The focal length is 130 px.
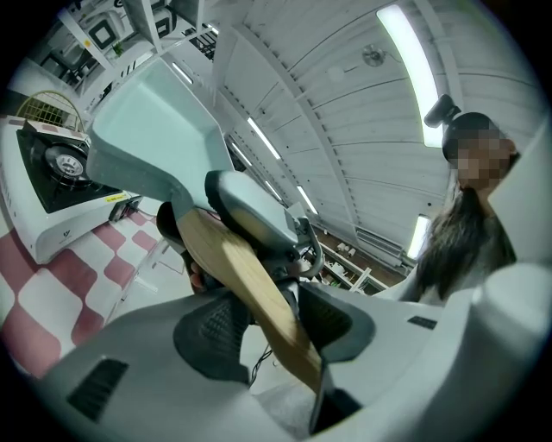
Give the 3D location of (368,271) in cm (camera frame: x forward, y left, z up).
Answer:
(262.6, -222.7, -122.1)

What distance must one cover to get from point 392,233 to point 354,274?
56.92 inches

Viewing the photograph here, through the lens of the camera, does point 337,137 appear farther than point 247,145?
No

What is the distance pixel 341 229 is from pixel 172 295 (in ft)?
14.254

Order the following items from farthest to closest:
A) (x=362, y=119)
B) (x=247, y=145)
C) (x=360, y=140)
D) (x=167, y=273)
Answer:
(x=247, y=145) > (x=360, y=140) > (x=362, y=119) > (x=167, y=273)

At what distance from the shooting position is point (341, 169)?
240.8cm

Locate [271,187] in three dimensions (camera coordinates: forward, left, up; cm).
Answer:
(470.8, 16.6, 121.3)

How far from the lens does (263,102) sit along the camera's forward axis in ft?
7.496

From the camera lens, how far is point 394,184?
5.489 feet

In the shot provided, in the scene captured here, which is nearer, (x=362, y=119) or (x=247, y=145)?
(x=362, y=119)

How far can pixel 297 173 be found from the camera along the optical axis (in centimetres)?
388.4

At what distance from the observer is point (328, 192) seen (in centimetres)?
343.3

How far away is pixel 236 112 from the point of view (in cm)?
305.0

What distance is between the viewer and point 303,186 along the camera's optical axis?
13.773ft

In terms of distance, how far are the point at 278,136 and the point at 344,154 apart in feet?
5.934

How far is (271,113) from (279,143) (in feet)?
2.895

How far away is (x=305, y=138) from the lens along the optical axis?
2451 mm
